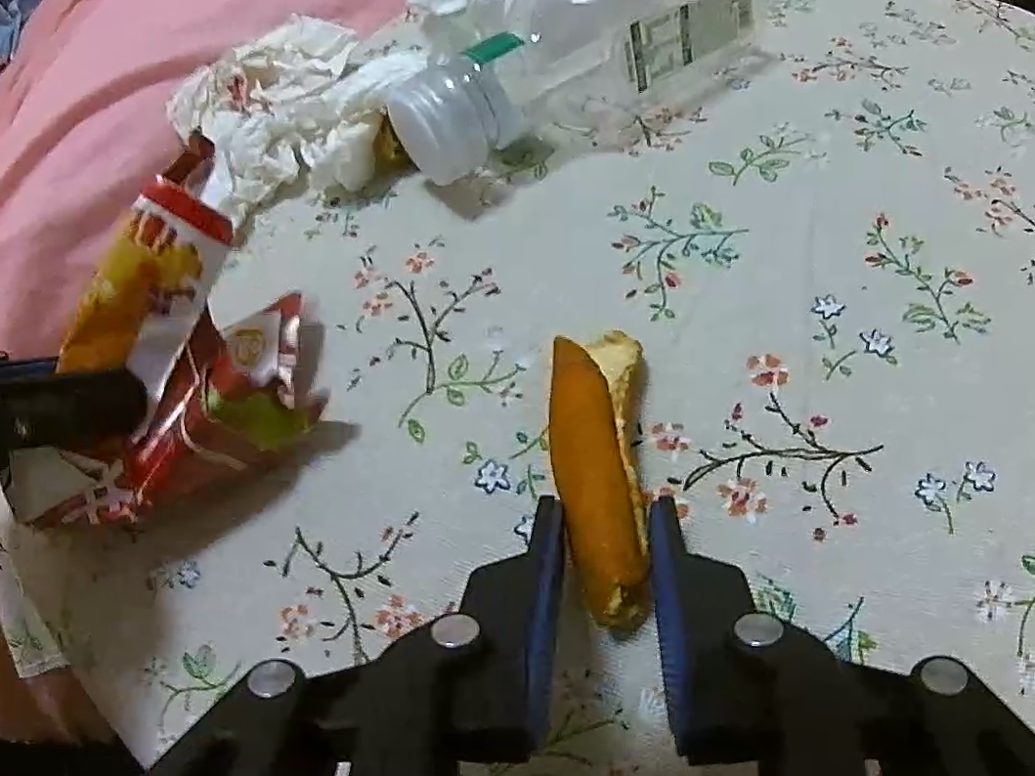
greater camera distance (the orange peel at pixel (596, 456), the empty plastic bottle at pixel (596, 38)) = The empty plastic bottle.
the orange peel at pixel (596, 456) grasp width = 0.018m.
